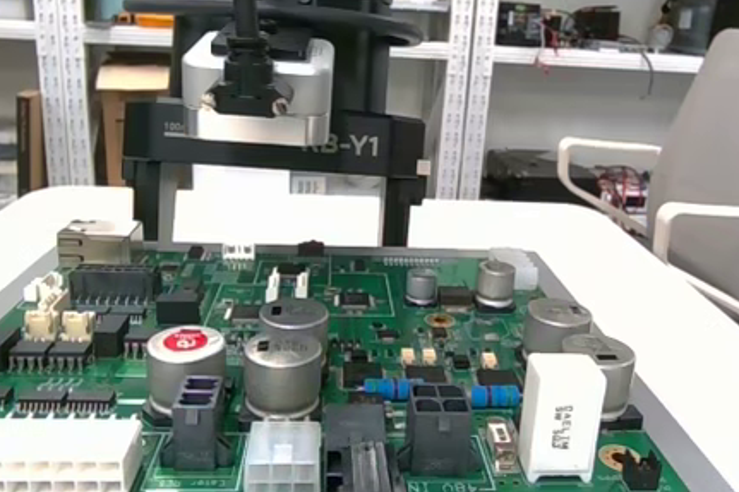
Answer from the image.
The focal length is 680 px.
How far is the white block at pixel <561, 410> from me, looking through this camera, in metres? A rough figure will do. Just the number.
0.15
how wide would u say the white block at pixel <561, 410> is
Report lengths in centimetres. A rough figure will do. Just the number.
2
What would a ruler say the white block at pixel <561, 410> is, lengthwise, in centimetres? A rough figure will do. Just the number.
3
